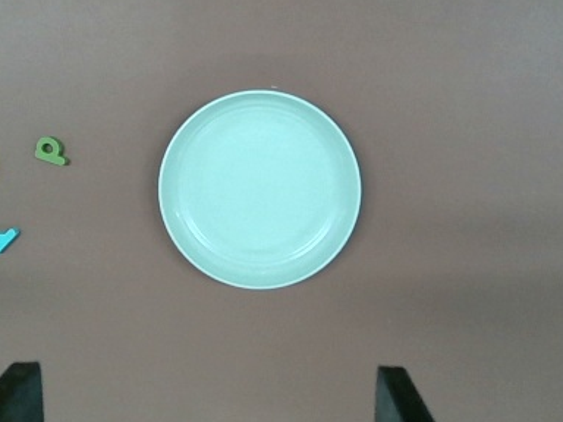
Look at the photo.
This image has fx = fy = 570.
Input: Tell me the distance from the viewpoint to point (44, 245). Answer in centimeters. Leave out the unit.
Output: 58.9
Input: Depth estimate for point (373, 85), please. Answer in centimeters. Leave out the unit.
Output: 56.1
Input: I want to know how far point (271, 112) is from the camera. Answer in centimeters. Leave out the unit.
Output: 55.5
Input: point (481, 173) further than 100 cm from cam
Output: No
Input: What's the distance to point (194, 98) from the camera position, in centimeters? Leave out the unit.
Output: 56.0
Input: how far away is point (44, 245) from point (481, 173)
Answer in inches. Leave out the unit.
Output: 18.0
